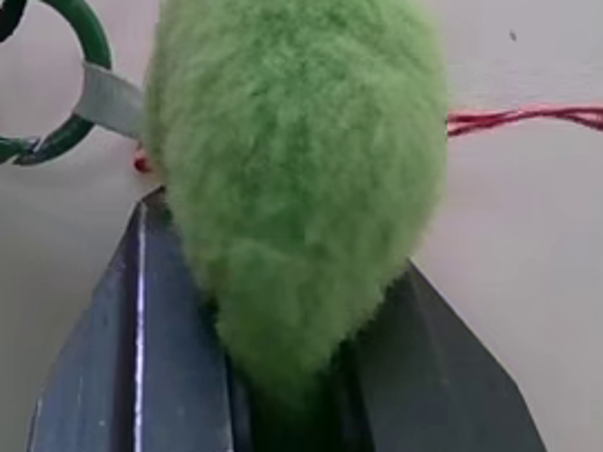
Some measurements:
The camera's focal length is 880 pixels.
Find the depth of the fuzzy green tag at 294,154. 6.5 centimeters.
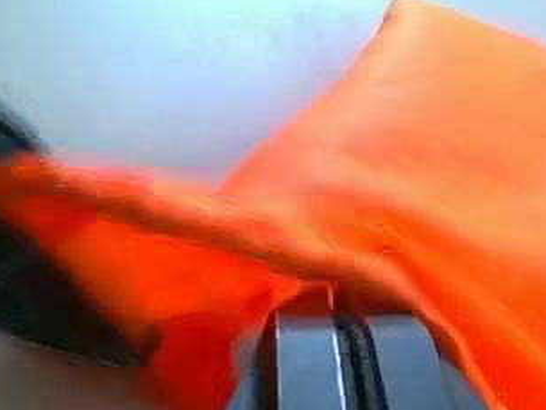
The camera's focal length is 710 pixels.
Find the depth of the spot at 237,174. 17.9 centimeters.
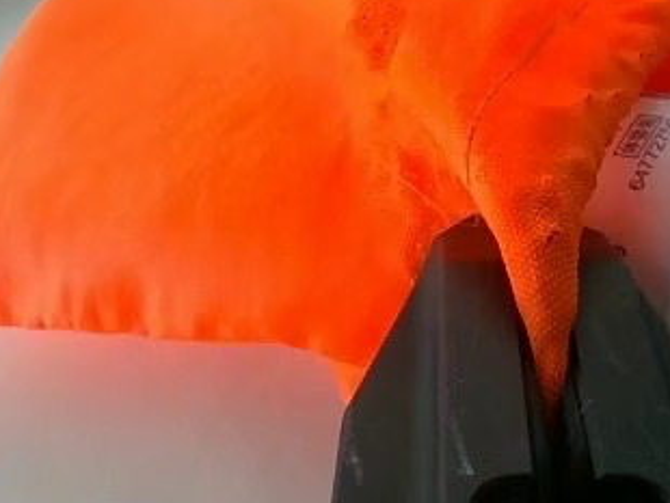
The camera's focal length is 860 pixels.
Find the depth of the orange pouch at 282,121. 13.4 centimeters.
